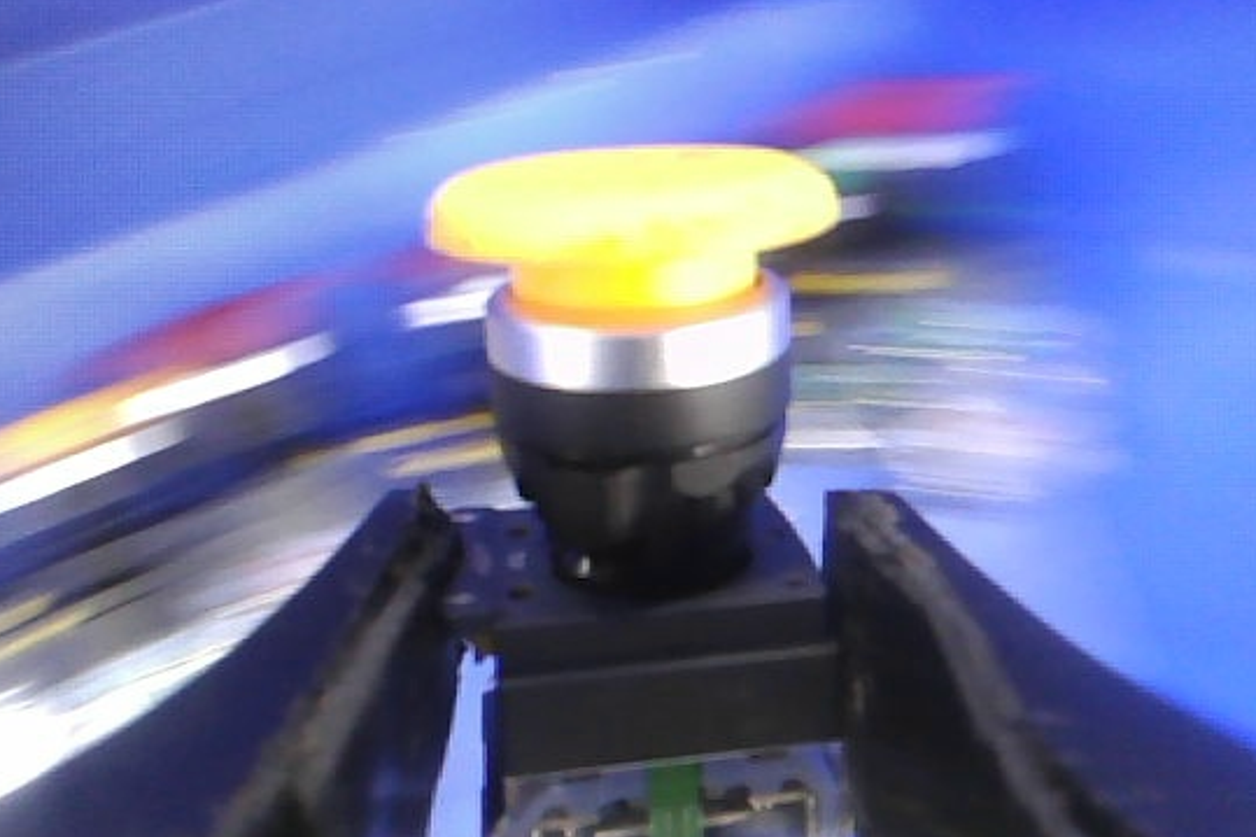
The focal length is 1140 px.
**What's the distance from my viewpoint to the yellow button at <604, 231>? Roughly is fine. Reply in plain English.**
The yellow button at <604, 231> is at a depth of 9 centimeters.

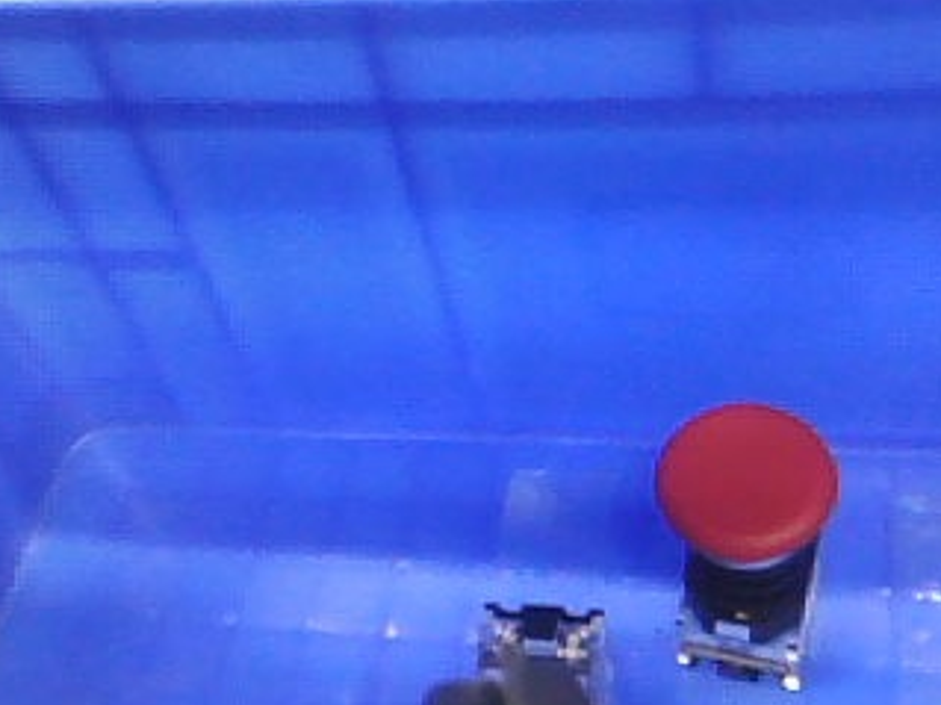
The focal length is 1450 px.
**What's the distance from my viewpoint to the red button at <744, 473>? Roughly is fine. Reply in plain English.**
The red button at <744, 473> is at a depth of 31 centimeters.

